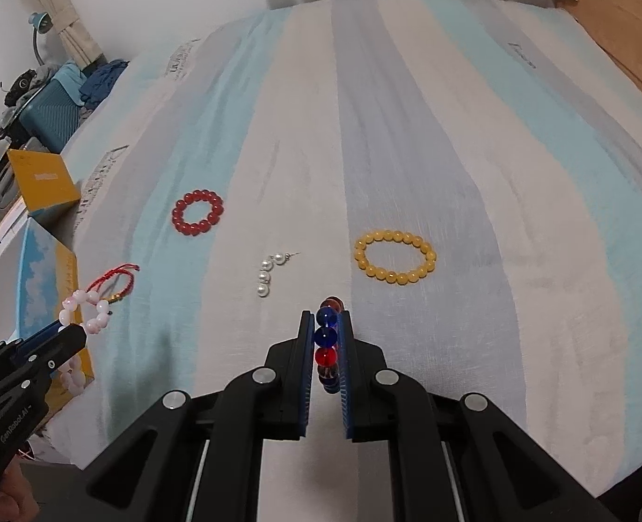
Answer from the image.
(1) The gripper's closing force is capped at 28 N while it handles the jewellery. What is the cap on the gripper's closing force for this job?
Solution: The closing force is capped at 28 N.
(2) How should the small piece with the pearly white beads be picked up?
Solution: Grip it gently by one of its round beads, taking care not to bend the thin metal end.
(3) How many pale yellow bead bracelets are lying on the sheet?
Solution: There is one pale yellow bead bracelet on the sheet.
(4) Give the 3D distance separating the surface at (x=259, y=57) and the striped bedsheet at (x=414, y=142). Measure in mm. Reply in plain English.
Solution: ~505 mm
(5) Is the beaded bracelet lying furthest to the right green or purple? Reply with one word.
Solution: Yellow
